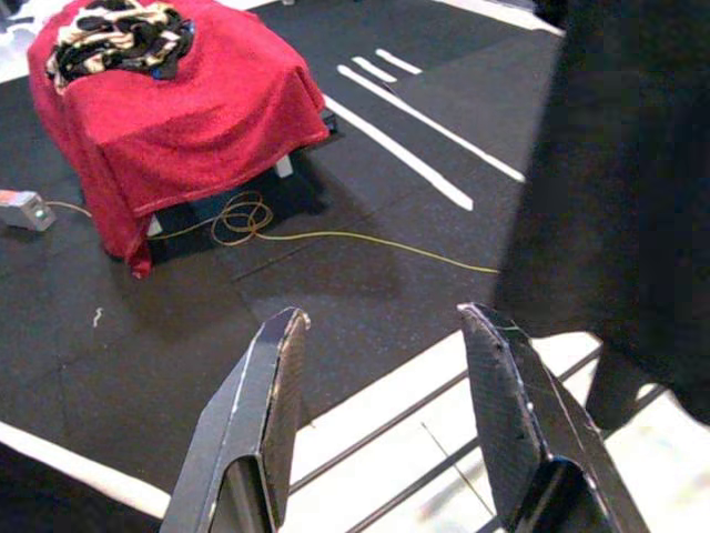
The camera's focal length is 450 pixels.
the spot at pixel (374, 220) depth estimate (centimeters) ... 117.6
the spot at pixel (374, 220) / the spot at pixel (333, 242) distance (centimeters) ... 12.7
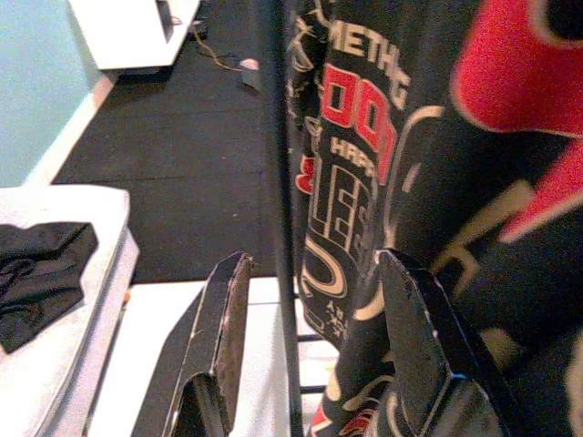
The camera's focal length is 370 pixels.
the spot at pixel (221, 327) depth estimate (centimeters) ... 7.4
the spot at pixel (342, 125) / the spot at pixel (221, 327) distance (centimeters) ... 17.5
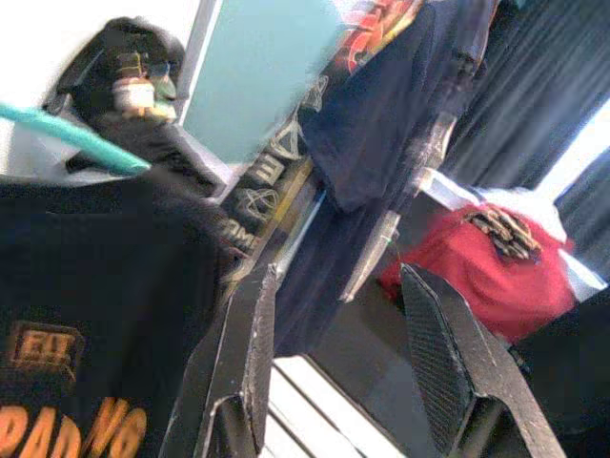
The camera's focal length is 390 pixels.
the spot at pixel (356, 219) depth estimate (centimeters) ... 52.5
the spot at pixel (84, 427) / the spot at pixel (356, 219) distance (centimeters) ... 37.4
